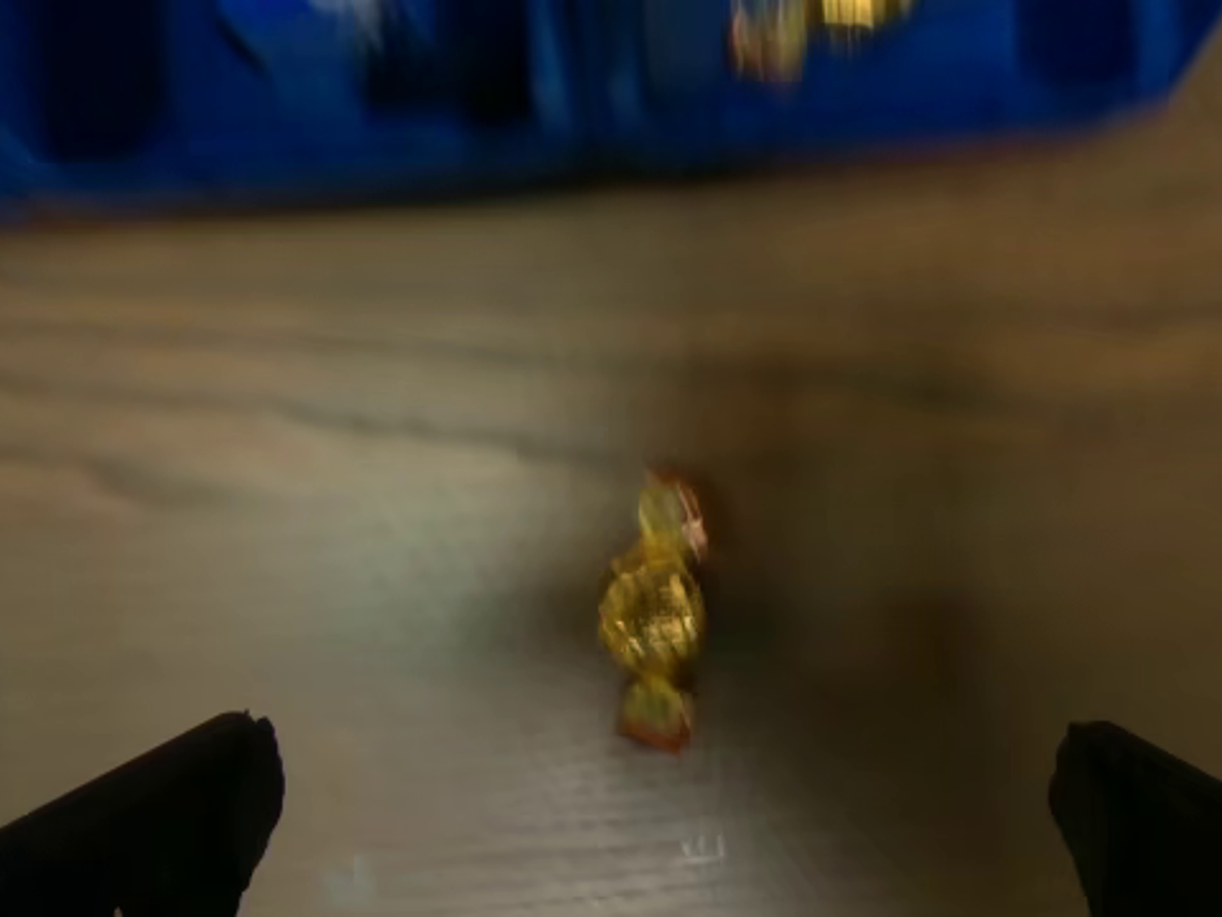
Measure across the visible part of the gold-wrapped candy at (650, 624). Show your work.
Actual size ≈ 5.3 cm
Edges: (636, 741), (668, 478)
Size in pixels = √((668 - 636)² + (741 - 478)²) = 265 px
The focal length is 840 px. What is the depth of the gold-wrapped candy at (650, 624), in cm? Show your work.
Distance = focal length · actual size / size in pixels = 840 · 5.3 / 265 = 16.8 cm
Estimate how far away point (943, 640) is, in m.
0.180
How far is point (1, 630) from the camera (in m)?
0.177
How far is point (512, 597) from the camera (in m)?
0.178
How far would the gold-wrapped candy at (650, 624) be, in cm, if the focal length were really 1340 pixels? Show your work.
Distance = focal length · actual size / size in pixels = 1340 · 5.3 / 265 = 26.8 cm
